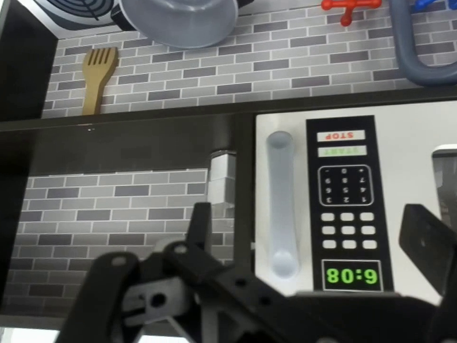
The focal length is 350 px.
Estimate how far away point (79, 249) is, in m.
0.40
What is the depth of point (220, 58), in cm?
43.1
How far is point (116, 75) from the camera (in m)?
0.46
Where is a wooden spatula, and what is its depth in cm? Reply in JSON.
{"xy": [102, 57], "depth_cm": 46.5}
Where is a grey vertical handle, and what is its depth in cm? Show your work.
Pixel: (283, 260)
Endpoints: (278, 131), (284, 278)
Apparent span = sqrt((284 - 278)**2 + (278 - 131)**2) = 147 px
True span ~ 9.3 cm
Distance = focal length * true span / apparent span = 350 * 9.3 / 147 = 22.1 cm
